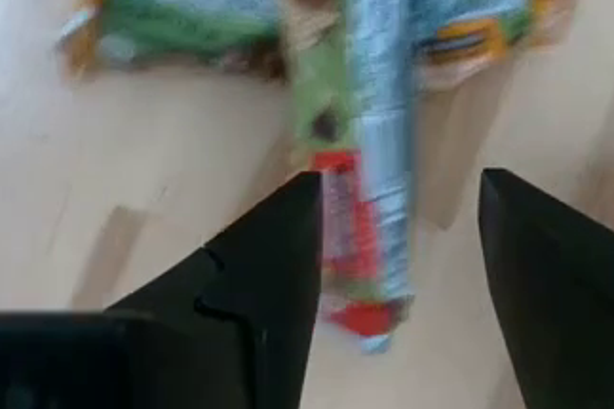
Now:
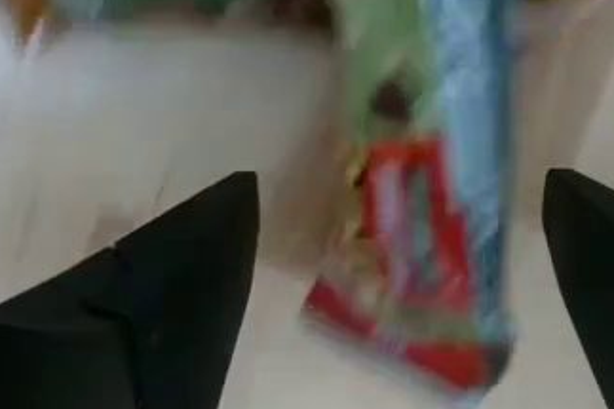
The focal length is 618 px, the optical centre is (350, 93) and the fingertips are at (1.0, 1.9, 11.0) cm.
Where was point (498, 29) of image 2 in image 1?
[407, 81]
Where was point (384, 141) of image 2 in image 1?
[319, 155]
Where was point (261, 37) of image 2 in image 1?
[237, 81]
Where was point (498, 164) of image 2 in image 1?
[404, 173]
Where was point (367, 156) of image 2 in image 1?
[308, 167]
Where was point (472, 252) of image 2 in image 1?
[378, 234]
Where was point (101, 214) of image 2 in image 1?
[113, 212]
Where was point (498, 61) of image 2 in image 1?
[405, 102]
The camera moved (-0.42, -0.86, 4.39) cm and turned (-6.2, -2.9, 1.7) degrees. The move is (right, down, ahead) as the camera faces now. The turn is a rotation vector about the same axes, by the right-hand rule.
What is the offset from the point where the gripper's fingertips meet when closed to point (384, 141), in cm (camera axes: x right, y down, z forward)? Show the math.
Match in image 1: (319, 155)
Lens distortion: small
With the camera's turn undone = (319, 155) rotated by (6.2, 2.9, -1.7) degrees = (351, 88)
Parallax in y = 88 − 141 = -53 px
Pixels from centre = 88 − 93 = -5 px
Depth = (focal length × move down − pixels from centre × move ahead) ÷ parallax = (618 × (-0.86) − (-5) × 4.39) ÷ (-53) = (-531.48 − (-21.95)) ÷ (-53) = -509.53 ÷ (-53) = 9.6 cm
Right of the camera = (x − centre x) × depth ÷ focal length = (384 − 350) × 9.6 ÷ 618 = 0.5 cm
Down from the camera = (y − centre y) × depth ÷ focal length = (141 − 93) × 9.6 ÷ 618 = 0.7 cm
From the fingertips = (right, down, depth) − fingertips = (0.5, 0.7, 9.6) − (1.0, 1.9, 11.0) = (-0.5, -1.2, -1.4) cm
Between the fingers? maybe
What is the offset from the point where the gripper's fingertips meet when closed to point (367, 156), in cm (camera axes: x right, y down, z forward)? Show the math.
Match in image 1: (308, 167)
Lens distortion: small
With the camera's turn undone = (308, 167) rotated by (6.2, 2.9, -1.7) degrees = (341, 100)
Parallax in y = 100 − 156 = -56 px
Pixels from centre = 100 − 93 = 7 px
Depth = (focal length × move down − pixels from centre × move ahead) ÷ parallax = (618 × (-0.86) − 7 × 4.39) ÷ (-56) = (-531.48 − 30.73) ÷ (-56) = -562.21 ÷ (-56) = 10.0 cm
Right of the camera = (x − centre x) × depth ÷ focal length = (367 − 350) × 10.0 ÷ 618 = 0.3 cm
Down from the camera = (y − centre y) × depth ÷ focal length = (156 − 93) × 10.0 ÷ 618 = 1.0 cm
From the fingertips = (right, down, depth) − fingertips = (0.3, 1.0, 10.0) − (1.0, 1.9, 11.0) = (-0.7, -0.9, -1.0) cm
Between the fingers? maybe
